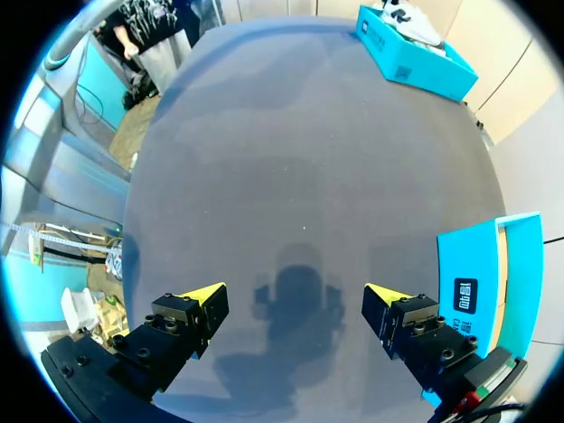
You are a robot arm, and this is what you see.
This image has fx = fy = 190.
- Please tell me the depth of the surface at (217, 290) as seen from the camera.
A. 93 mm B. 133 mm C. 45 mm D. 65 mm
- A
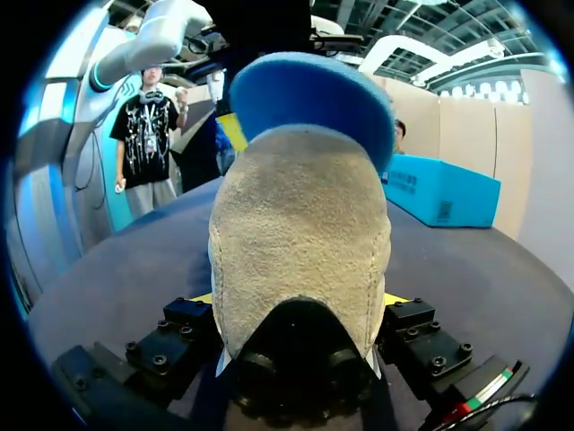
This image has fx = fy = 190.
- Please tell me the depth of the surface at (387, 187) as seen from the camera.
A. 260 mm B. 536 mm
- B
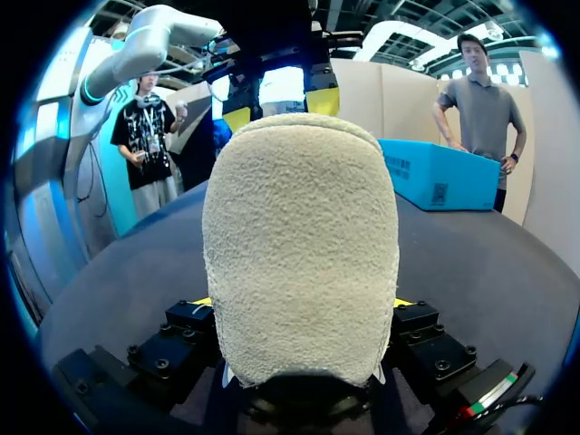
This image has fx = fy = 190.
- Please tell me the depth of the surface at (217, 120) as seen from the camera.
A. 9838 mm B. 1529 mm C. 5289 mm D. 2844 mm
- B
